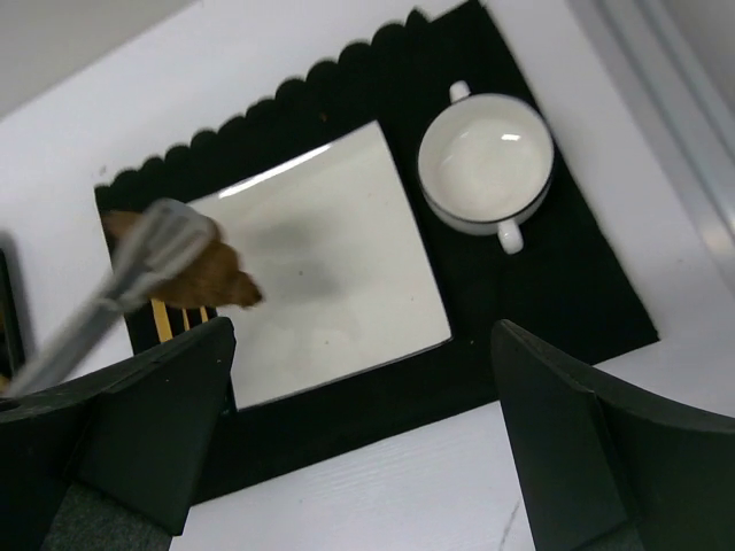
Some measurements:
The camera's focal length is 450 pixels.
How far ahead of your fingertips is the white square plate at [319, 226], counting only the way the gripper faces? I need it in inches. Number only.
8.9

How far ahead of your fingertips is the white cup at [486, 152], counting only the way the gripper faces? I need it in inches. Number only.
9.6

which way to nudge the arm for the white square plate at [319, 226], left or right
left

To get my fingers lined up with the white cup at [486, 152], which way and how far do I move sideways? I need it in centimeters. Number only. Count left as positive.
-9.6

